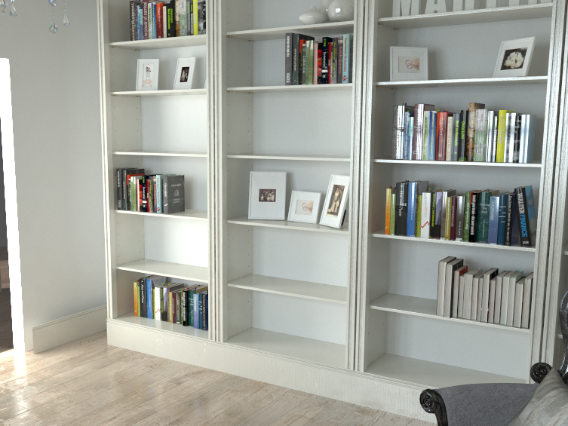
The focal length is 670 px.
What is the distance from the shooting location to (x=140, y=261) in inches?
194

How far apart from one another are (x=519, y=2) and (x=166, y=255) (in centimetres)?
289

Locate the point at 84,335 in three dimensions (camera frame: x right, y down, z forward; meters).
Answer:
(-1.50, 0.92, 4.94)

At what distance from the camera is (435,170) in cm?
383

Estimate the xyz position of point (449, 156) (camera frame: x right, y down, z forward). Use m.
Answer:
(0.85, -0.29, 3.49)

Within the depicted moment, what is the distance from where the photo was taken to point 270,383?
4089mm

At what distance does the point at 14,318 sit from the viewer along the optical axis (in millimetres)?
4609

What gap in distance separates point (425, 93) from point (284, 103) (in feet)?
2.99

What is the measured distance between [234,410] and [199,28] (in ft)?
7.82

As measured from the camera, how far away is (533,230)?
339 cm

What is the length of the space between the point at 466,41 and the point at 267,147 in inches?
54.5

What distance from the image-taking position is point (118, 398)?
3.82 meters

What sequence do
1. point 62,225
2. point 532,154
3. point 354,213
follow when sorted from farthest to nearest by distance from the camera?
point 62,225
point 354,213
point 532,154

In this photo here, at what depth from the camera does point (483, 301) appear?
3.45 m

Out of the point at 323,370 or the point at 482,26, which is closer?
the point at 482,26

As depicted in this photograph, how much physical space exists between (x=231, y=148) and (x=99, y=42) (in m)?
1.22

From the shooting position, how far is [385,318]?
4.07 metres

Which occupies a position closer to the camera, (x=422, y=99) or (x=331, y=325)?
(x=422, y=99)

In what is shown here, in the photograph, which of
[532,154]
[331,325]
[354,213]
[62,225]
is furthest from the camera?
[62,225]

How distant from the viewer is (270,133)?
14.3 feet

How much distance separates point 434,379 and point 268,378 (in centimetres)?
101

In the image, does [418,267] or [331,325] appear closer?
[418,267]

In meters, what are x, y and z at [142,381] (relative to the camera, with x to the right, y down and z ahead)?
(-0.88, 1.05, 4.08)
